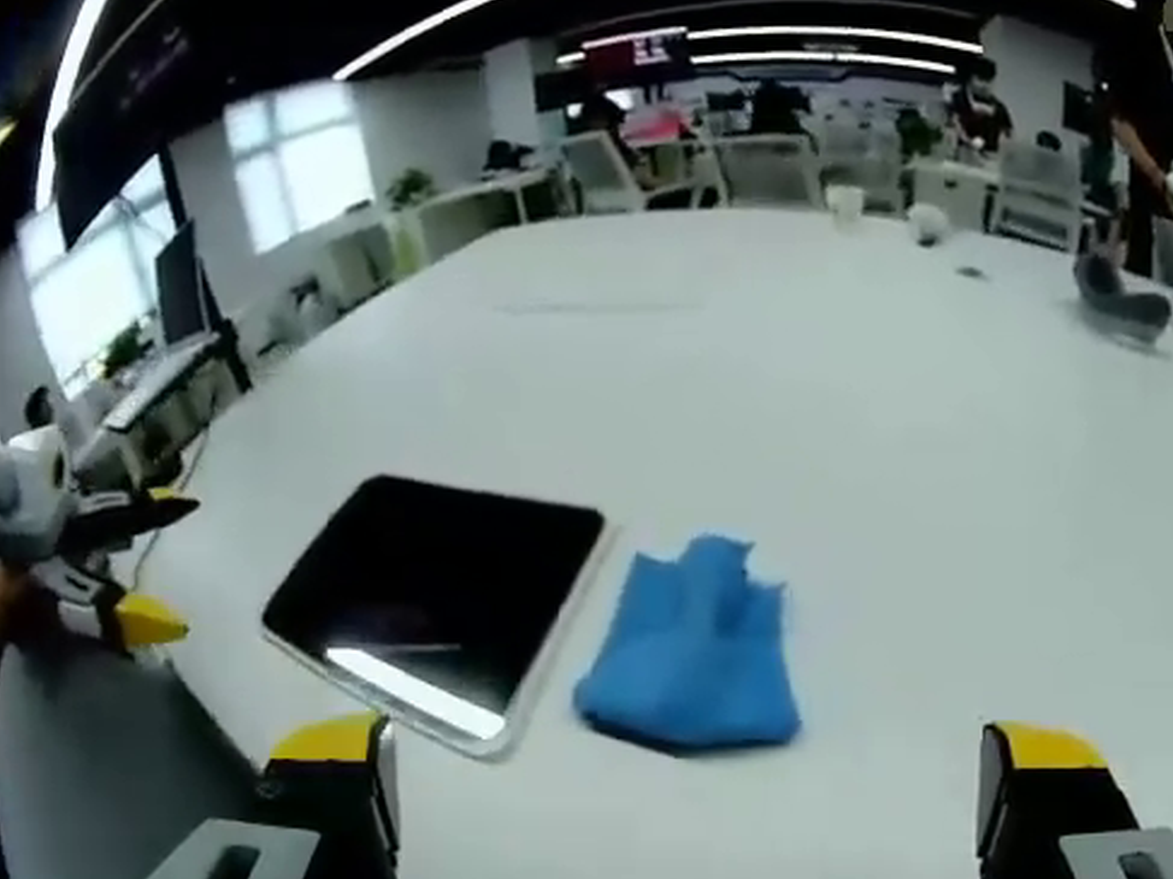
**check: width of the blue cleaning cloth seen at 687,675 < 3.7 centimetres? Answer yes or no.**
no

